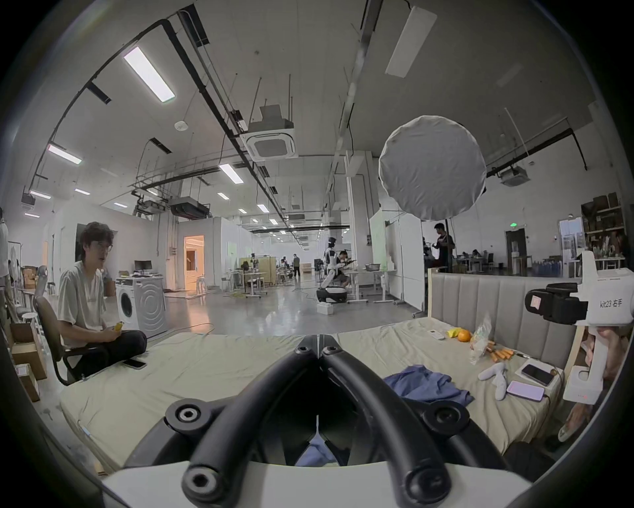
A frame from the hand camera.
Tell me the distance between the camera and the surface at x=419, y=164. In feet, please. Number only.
3.8
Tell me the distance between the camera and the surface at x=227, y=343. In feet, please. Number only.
3.4
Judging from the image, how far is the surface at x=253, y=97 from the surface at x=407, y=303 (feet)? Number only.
21.0
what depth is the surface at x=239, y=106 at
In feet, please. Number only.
12.8
